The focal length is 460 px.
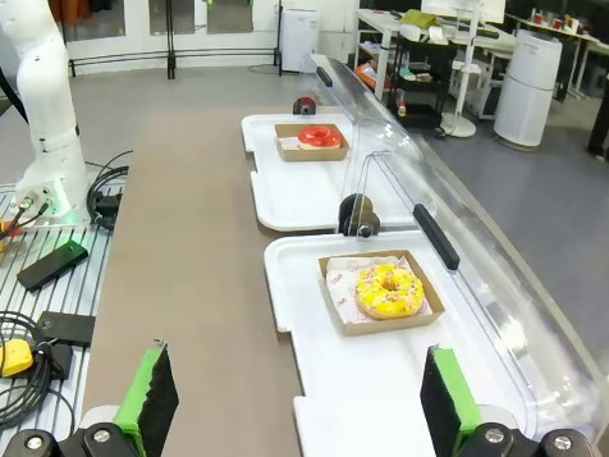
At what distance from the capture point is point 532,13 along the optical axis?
3728 mm

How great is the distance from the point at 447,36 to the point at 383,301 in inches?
111.19

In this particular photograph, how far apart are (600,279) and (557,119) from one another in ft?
8.038

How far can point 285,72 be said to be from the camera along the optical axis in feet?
13.265

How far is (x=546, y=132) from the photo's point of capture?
364.3 cm

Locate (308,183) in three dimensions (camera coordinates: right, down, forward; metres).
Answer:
(0.009, -0.085, 0.873)

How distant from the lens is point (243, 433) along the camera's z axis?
46.5 cm

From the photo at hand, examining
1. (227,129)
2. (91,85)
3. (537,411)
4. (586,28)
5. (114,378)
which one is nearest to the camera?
(537,411)

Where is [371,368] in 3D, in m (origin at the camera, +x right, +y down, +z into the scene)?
(0.083, 0.169, 0.542)

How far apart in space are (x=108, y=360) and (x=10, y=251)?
1.789 ft

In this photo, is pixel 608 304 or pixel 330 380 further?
pixel 608 304

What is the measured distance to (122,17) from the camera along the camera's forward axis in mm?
3576

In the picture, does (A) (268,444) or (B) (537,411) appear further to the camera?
(A) (268,444)

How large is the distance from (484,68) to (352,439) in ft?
11.838

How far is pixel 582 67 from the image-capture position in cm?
440.0

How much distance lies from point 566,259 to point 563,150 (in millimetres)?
1608

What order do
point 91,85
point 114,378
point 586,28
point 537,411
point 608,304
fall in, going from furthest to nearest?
point 586,28
point 91,85
point 608,304
point 114,378
point 537,411

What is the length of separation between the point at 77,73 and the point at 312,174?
3841 millimetres

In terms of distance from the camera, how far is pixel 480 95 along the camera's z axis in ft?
11.957

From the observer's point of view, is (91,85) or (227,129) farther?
(91,85)

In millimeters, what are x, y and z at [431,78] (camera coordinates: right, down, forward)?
(939, -1090, 3190)

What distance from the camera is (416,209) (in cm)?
46.9

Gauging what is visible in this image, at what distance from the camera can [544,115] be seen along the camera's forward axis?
3.165m
